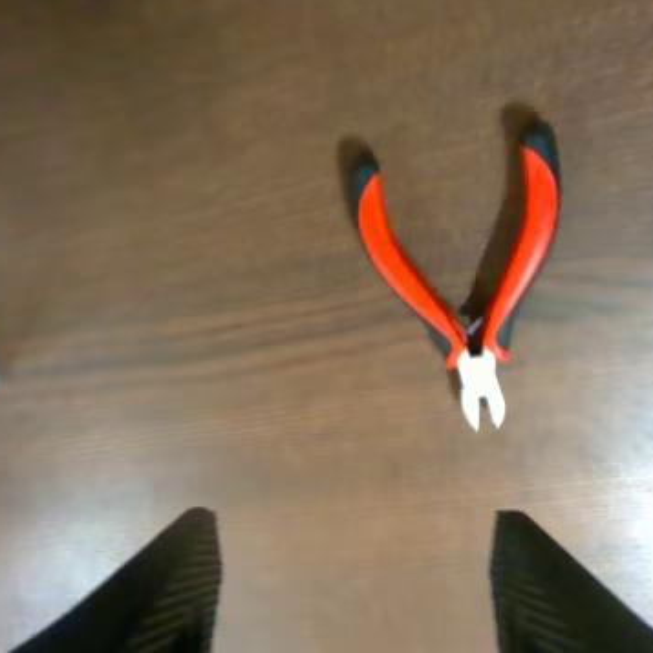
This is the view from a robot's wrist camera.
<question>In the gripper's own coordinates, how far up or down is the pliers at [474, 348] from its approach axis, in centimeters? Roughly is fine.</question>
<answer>3 centimeters down</answer>
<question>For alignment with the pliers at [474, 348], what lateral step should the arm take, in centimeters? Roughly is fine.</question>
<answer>4 centimeters to the right</answer>
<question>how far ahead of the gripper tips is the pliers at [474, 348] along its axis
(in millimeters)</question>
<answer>approx. 125 millimeters</answer>
